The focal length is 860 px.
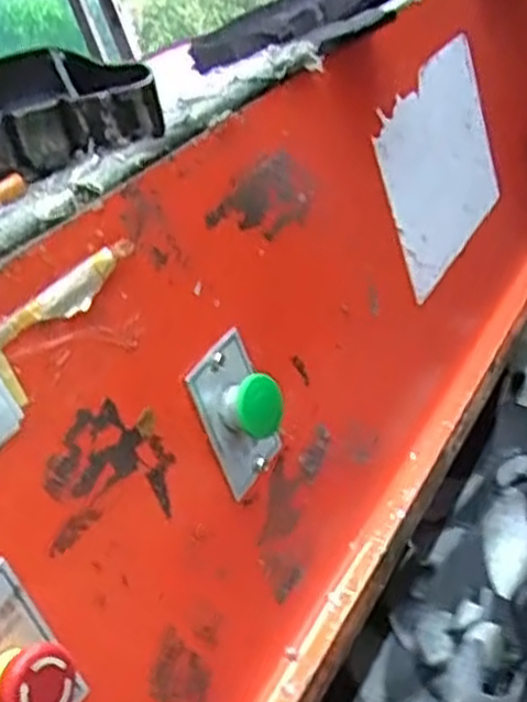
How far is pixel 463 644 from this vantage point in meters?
0.572

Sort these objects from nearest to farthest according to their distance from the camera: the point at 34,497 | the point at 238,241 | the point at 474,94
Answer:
the point at 34,497 → the point at 238,241 → the point at 474,94

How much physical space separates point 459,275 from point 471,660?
487mm

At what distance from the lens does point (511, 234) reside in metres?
0.971

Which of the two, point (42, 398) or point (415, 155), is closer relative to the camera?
point (42, 398)

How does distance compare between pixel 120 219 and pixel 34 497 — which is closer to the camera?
pixel 34 497

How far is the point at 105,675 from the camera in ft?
1.406

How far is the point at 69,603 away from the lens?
41.2 cm

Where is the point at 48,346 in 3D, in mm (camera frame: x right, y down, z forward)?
(-101, -2, 408)

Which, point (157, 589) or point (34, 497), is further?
point (157, 589)

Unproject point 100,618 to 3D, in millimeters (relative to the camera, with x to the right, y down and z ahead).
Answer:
(-84, 137, 428)

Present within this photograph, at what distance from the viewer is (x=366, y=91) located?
0.653 meters

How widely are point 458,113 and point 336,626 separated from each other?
1.546 ft

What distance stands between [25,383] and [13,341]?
0.020 metres

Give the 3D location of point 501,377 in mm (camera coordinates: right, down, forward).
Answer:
(230, 27, 827)

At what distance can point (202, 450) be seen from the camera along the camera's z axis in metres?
0.497

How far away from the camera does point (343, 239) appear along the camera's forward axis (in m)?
0.636

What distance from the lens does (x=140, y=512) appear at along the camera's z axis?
45.3 centimetres

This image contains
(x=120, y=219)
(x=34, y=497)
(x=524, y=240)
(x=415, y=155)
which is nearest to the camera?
(x=34, y=497)

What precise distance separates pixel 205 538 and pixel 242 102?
263 millimetres

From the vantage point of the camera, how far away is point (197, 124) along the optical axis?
0.498 metres

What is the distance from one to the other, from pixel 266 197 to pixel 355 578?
0.274 m

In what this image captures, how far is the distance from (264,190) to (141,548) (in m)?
0.236
